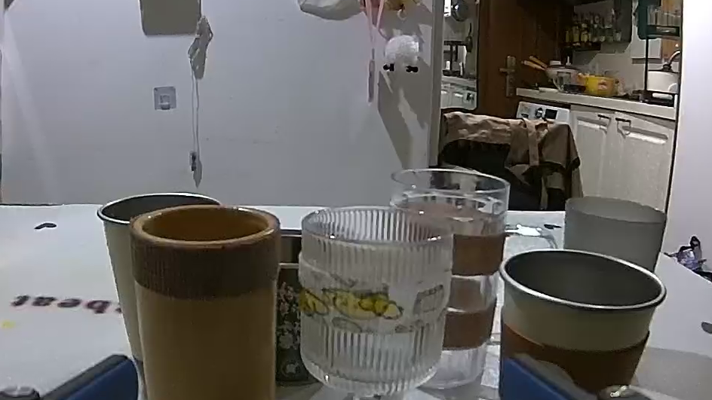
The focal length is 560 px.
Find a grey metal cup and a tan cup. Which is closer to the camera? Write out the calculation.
Grey metal cup: at (611, 226), depth ≈ 33.0 cm
Tan cup: at (204, 267), depth ≈ 23.7 cm
Compare the depths: 23.7 < 33.0
Closer: tan cup
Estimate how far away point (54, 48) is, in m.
1.282
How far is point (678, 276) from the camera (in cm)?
54.6
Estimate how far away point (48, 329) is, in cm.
40.0
